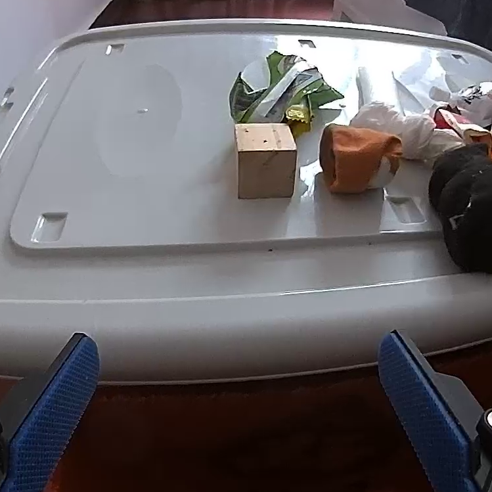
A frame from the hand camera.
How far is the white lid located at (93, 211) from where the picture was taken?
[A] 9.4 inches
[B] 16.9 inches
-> [A]
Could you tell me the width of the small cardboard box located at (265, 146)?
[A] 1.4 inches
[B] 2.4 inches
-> [A]
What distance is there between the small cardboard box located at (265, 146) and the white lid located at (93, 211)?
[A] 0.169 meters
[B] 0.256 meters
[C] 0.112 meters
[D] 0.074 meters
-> [C]
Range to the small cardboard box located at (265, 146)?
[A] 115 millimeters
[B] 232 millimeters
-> [B]
